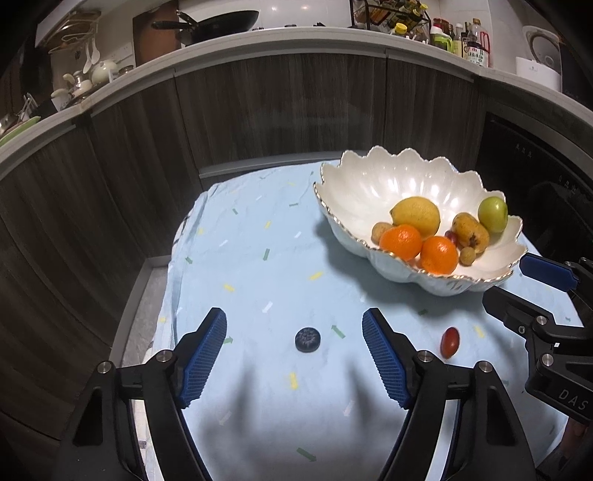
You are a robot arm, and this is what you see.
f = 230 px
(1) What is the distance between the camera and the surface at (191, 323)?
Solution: Its depth is about 19.8 centimeters.
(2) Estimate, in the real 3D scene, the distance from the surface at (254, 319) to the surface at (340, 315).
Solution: Roughly 7.8 centimeters.
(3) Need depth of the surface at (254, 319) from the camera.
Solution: Somewhere near 20.2 centimeters.
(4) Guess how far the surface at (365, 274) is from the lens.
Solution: Close to 23.3 centimeters.
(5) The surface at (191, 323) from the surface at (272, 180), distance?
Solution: 28.9 centimeters
